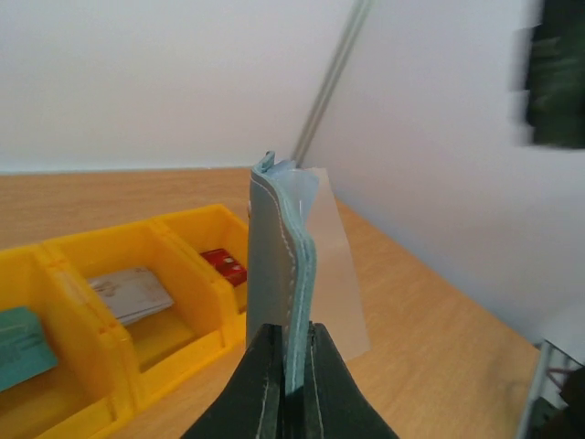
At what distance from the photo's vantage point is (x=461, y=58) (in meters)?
0.75

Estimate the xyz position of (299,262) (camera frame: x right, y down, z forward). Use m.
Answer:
(0.002, 0.010, 0.082)

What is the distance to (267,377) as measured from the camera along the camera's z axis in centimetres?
6.6

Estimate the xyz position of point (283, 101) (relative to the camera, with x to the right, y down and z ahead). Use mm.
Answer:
(-15, -287, 892)

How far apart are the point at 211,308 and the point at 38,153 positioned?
0.42 m

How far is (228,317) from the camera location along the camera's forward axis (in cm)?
38.0

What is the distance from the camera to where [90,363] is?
11.54 inches

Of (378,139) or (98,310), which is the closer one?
(98,310)

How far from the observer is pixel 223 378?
1.250ft

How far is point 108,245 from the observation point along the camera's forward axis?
390 mm

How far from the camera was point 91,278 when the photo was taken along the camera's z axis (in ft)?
1.27

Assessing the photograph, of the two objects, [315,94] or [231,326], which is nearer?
[231,326]

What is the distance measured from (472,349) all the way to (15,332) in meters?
0.63

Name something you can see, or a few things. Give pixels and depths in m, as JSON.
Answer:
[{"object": "holder", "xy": [279, 248], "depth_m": 0.096}, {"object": "red card", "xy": [226, 267], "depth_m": 0.489}]

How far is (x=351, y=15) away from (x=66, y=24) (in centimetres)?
63.7

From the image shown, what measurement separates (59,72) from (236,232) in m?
0.36

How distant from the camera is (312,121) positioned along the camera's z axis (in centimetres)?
98.6

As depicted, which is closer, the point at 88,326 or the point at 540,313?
the point at 88,326
